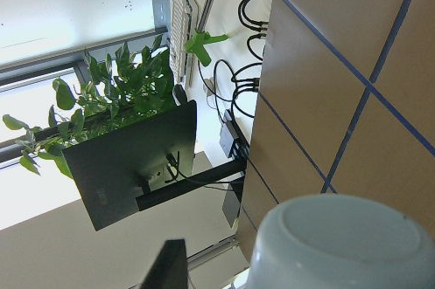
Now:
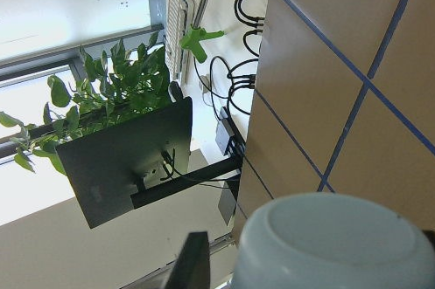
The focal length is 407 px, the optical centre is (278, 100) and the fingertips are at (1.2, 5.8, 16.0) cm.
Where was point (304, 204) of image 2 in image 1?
[315, 204]
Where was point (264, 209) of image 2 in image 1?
[279, 209]
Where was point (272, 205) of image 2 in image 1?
[286, 205]
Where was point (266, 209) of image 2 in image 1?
[280, 209]
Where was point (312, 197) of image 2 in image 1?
[323, 198]
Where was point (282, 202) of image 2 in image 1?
[295, 202]
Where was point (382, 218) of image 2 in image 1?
[388, 218]
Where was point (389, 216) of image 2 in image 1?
[396, 217]
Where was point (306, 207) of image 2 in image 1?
[317, 207]
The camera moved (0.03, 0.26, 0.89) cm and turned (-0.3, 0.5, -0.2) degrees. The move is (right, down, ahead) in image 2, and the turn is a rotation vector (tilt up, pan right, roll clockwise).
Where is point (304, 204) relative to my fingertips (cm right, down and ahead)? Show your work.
Match in image 1: (315, 204)
Lens distortion: small
Without the rotation = (315, 204) rotated by (0.3, -0.5, 0.2) degrees = (311, 202)
Parallax in x = 311 − 304 = 7 px, too small to triangulate
Depth by eye ≈ 14.7 cm
Right of the camera = (x − centre x) × depth / focal length = (304 − 278) × 14.7 / 407 = 0.9 cm
Down from the camera = (y − centre y) × depth / focal length = (204 − 100) × 14.7 / 407 = 3.8 cm
Offset = (right, down, depth) − fingertips = (0.9, 3.8, 14.7) − (1.2, 5.8, 16.0) = (-0.3, -2.0, -1.3) cm
Between the fingers? no
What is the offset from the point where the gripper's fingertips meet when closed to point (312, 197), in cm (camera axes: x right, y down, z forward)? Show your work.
Match in image 1: (323, 198)
Lens distortion: small
Without the rotation = (323, 198) rotated by (0.3, -0.5, 0.2) degrees = (319, 196)
Parallax in x = 319 − 312 = 7 px, too small to triangulate
Depth by eye ≈ 15.2 cm
Right of the camera = (x − centre x) × depth / focal length = (312 − 278) × 15.2 / 407 = 1.3 cm
Down from the camera = (y − centre y) × depth / focal length = (197 − 100) × 15.2 / 407 = 3.6 cm
Offset = (right, down, depth) − fingertips = (1.3, 3.6, 15.2) − (1.2, 5.8, 16.0) = (0.1, -2.2, -0.8) cm
Between the fingers? no
